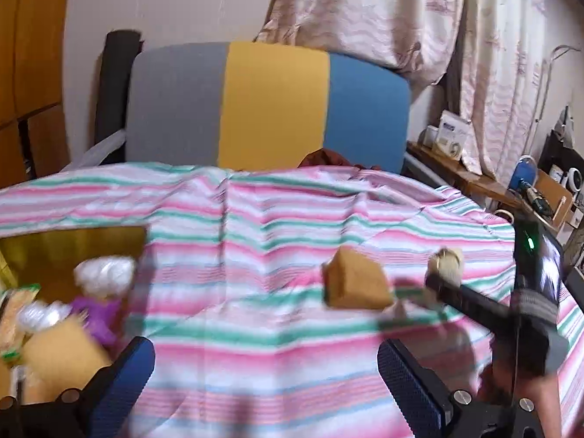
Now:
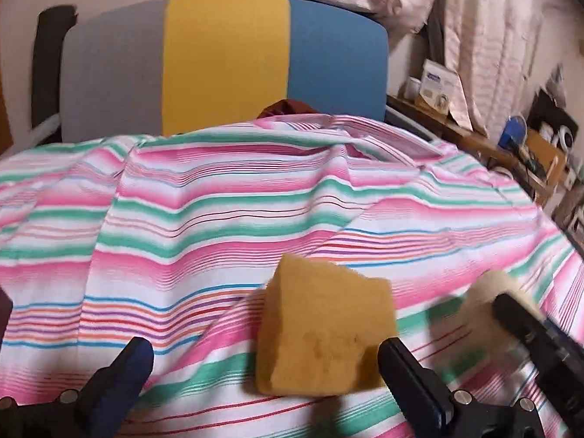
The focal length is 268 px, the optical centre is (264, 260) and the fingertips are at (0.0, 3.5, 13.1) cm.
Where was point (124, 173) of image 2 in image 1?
[227, 197]
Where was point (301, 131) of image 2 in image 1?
[337, 181]
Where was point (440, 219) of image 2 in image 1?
[427, 244]
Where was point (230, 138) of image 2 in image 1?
[290, 182]
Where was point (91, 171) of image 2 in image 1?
[198, 191]
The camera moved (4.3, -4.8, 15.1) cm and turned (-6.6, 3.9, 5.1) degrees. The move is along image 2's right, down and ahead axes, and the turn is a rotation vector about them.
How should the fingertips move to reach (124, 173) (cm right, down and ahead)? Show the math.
In image 1: (227, 197)
Lens distortion: too large to triangulate
Estimated depth ≈ 22.7 cm
Right of the camera ≈ -13.7 cm
Down from the camera ≈ -8.5 cm
Offset = (right, down, depth) - fingertips = (-13.7, -8.5, 22.7) - (0.0, 3.5, 13.1) = (-13.7, -12.0, 9.6) cm
Between the fingers? no
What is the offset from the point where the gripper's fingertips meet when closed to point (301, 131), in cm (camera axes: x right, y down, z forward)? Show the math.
In image 1: (337, 181)
Lens distortion: too large to triangulate
Estimated depth ≈ 30.6 cm
Right of the camera ≈ 4.6 cm
Down from the camera ≈ -16.0 cm
Offset = (right, down, depth) - fingertips = (4.6, -16.0, 30.6) - (0.0, 3.5, 13.1) = (4.6, -19.5, 17.5) cm
Between the fingers? no
